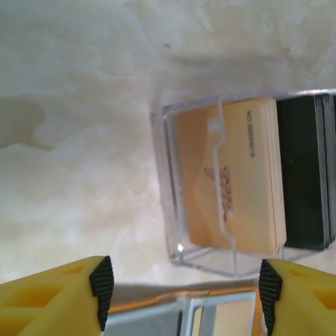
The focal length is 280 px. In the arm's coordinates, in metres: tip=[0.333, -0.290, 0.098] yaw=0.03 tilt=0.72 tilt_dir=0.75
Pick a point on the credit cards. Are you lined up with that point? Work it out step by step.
Credit cards: at (304, 171)
Spot straight below the gripper: (109, 226)
Offset right in the image ≈ 0.090 m
Offset up in the image ≈ 0.033 m
Image right, in the arm's axes = (cos(yaw), sin(yaw)) = (cos(0.03), sin(0.03)) = (1.000, 0.030)
Image up, in the arm's axes = (-sin(yaw), cos(yaw)) = (-0.030, 1.000)
Move = offset right × image right + offset up × image up = 0.090 × (1.000, 0.030) + 0.033 × (-0.030, 1.000) = (0.089, 0.036) m
Target = tip + move = (0.333, -0.290) + (0.089, 0.036) = (0.422, -0.254) m
Distance to move = √(0.089² + 0.036²) = 0.096 m
Lined up (within 0.02 m)? 0.096 ≥ 0.02, so no
